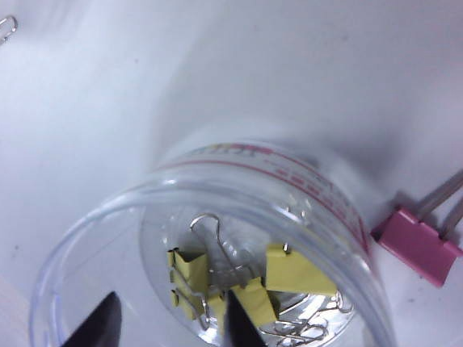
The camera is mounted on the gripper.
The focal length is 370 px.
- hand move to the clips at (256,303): 2.8 cm right, 4.9 cm down, 3.4 cm forward.
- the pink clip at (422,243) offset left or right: 8.3 cm right.
